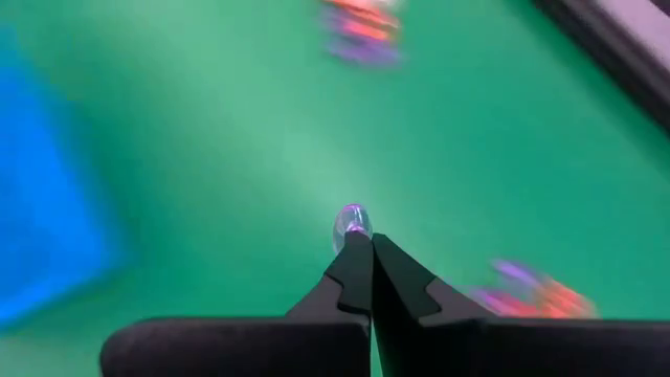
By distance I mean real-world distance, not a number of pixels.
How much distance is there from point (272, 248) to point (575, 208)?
0.183 meters

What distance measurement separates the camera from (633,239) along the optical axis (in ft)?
0.650

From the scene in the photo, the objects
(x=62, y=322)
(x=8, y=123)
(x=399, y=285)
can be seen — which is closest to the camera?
(x=399, y=285)

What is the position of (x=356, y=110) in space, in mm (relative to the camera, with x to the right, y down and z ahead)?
(12, -52, 226)

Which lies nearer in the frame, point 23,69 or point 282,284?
point 282,284

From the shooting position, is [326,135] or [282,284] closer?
[282,284]

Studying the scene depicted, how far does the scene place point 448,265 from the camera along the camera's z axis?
0.641 ft

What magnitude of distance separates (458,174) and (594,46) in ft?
0.462

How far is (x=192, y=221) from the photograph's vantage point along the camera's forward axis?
207 mm

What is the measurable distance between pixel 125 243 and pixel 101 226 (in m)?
0.019

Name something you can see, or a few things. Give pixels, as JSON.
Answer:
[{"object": "tiny purple trinket", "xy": [352, 222]}]

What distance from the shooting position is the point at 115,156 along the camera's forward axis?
21.8 centimetres

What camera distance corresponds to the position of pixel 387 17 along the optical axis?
24.4cm

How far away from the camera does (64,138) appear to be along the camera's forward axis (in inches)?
8.66

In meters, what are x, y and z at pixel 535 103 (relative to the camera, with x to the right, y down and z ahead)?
(0.131, -0.058, 0.224)

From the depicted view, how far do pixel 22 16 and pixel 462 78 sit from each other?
1.039ft

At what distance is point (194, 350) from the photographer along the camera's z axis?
0.035m

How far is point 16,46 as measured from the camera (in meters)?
0.238
